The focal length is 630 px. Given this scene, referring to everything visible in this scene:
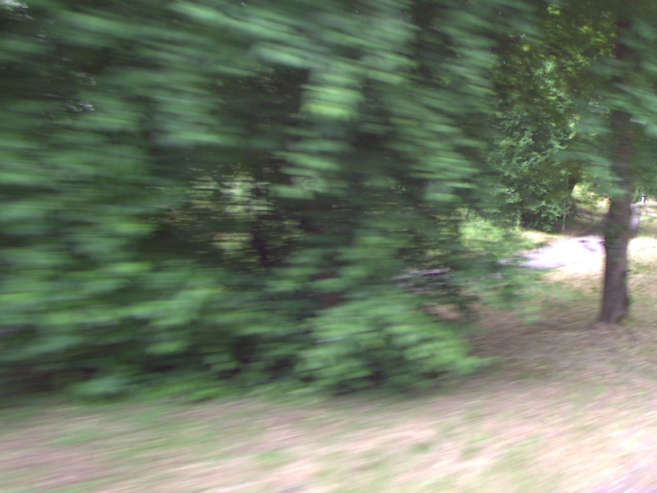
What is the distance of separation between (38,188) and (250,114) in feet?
4.90

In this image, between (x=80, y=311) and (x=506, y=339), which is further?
(x=506, y=339)

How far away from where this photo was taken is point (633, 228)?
8.66 m

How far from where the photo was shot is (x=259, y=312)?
5.28 m

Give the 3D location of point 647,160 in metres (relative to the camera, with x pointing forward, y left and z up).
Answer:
(4.64, -2.49, 0.66)

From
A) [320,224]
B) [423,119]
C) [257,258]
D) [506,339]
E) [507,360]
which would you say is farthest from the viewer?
[506,339]

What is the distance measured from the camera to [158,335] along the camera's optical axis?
4.80m

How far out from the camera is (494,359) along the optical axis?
22.6 feet

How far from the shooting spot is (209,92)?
403 cm

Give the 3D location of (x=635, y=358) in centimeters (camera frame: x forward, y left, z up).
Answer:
(710, -370, -130)

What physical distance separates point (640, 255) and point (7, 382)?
787cm

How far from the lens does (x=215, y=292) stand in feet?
15.2

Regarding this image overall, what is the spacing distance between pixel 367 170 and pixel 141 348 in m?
2.28

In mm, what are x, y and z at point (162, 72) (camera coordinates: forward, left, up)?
(3531, 857, 879)

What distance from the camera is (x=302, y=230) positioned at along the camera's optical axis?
4815 millimetres

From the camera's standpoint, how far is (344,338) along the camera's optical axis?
432 centimetres

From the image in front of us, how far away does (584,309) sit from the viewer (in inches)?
431

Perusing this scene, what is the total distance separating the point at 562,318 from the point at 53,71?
8.31 m

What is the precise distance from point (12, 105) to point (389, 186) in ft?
8.22

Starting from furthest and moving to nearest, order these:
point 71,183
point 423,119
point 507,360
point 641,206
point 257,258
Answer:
point 641,206 → point 507,360 → point 257,258 → point 423,119 → point 71,183

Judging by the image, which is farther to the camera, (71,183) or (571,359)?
(571,359)

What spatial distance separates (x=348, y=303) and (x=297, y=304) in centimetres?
106

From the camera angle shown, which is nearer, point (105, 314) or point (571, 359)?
point (105, 314)
